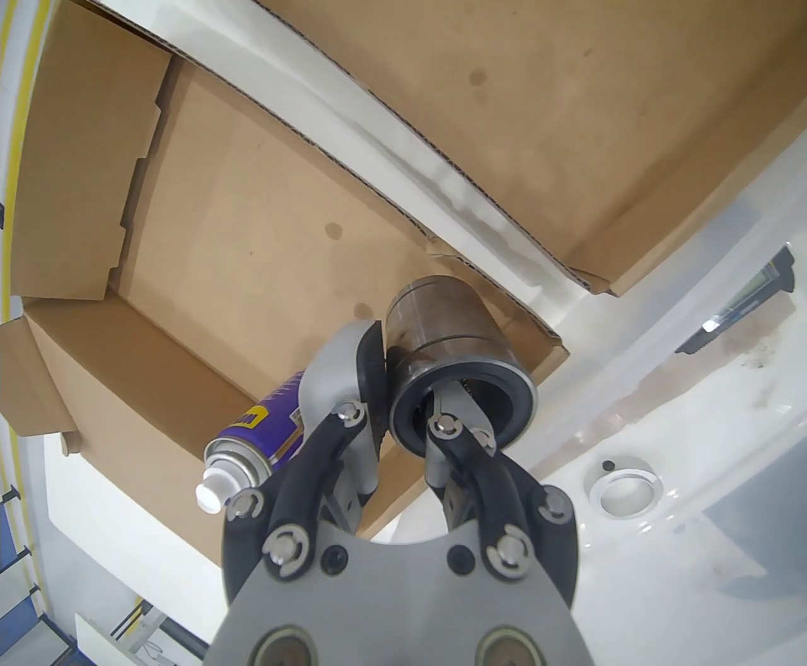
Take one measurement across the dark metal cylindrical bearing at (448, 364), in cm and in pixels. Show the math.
Real size: about 4.8 cm
Opposite edges: (387, 367), (518, 362)
Size in the image = sqrt((518 - 387)^2 + (367 - 362)^2) = 131 px
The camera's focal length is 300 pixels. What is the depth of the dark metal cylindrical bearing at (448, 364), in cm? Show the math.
Depth = focal length * real size / size in the image = 300 * 4.8 / 131 = 11.0 cm
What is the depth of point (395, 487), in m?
0.195
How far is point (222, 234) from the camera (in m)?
0.220
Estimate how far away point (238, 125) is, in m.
0.191
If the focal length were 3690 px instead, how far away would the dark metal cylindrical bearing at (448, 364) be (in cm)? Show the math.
Depth = focal length * real size / size in the image = 3690 * 4.8 / 131 = 135.2 cm
